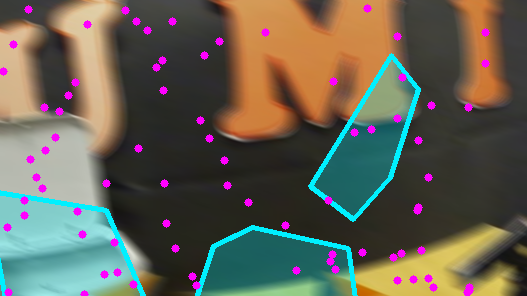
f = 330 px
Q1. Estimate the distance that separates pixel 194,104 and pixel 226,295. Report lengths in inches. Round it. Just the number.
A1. 20

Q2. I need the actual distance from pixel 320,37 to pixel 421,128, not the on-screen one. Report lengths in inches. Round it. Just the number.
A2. 13

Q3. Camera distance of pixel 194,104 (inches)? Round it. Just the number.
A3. 22

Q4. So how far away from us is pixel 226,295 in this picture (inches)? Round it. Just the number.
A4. 27

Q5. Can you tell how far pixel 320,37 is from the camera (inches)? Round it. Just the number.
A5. 22

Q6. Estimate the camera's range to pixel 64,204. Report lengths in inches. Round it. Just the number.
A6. 17

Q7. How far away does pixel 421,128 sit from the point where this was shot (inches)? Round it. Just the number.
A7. 26

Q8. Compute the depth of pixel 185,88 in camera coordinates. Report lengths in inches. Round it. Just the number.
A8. 21

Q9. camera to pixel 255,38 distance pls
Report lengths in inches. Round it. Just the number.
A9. 21

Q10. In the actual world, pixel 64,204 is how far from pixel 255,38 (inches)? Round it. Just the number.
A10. 18

